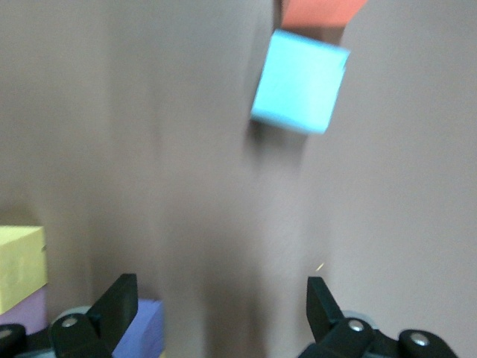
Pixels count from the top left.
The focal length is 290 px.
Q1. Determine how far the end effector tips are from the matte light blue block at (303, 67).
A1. Measured at the fingertips, my distance to the matte light blue block at (303, 67) is 165 millimeters.

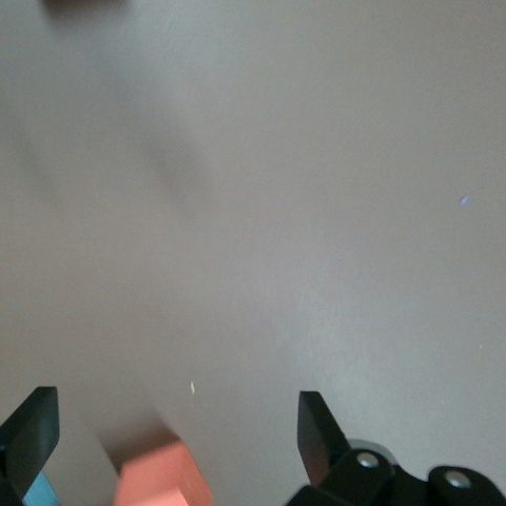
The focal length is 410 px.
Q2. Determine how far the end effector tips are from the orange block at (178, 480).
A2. Measured at the fingertips, my distance to the orange block at (178, 480) is 193 millimeters.

